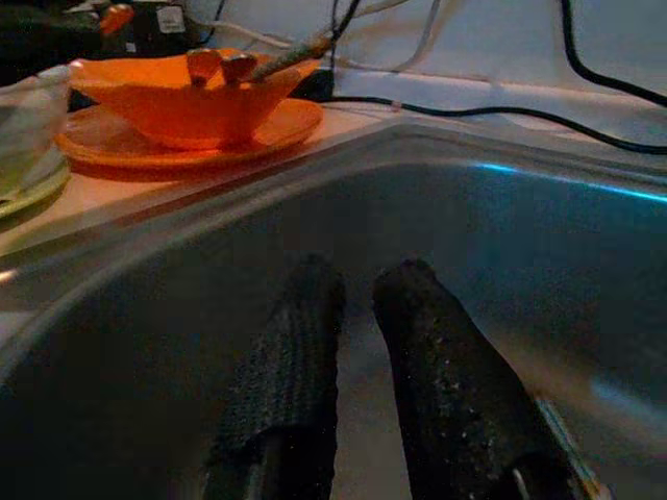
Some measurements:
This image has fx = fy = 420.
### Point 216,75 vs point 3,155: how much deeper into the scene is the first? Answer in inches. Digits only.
2.2

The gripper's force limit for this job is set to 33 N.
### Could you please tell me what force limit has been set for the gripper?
The gripper's force limit is set to 33 N.

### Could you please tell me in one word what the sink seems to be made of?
Metal

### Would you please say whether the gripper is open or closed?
Partly open

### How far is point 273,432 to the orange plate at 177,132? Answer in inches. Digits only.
11.6

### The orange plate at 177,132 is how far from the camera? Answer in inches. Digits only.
12.2

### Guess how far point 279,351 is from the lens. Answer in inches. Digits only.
2.6

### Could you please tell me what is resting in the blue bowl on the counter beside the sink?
The bowl on the counter is actually orange, not blue, and a utensil with a long handle seems to be resting in it.

